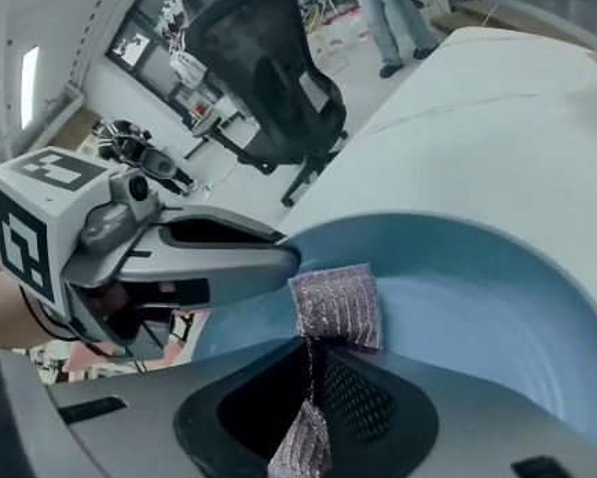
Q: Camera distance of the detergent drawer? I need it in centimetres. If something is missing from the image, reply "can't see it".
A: can't see it
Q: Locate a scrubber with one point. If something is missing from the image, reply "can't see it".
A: x=334, y=307
